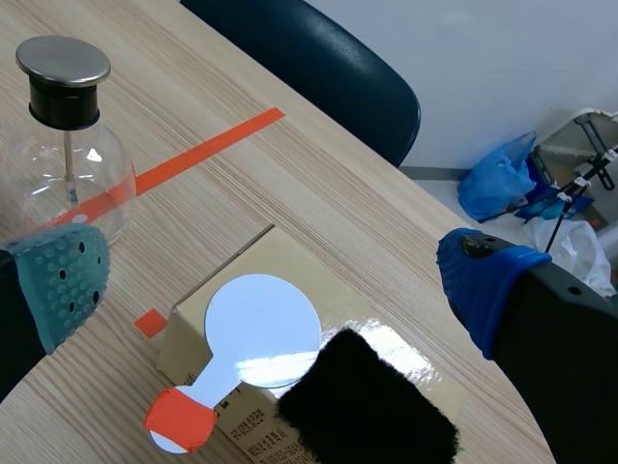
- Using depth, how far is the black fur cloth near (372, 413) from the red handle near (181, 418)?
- 0.100 m
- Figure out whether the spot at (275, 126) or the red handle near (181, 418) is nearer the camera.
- the red handle near (181, 418)
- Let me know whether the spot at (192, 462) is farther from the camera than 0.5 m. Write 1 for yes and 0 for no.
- 0
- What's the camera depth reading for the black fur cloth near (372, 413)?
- 0.221 m
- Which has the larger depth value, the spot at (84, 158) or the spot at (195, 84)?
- the spot at (195, 84)
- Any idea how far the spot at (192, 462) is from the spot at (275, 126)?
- 0.391 m
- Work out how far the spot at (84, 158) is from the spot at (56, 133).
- 0.023 m
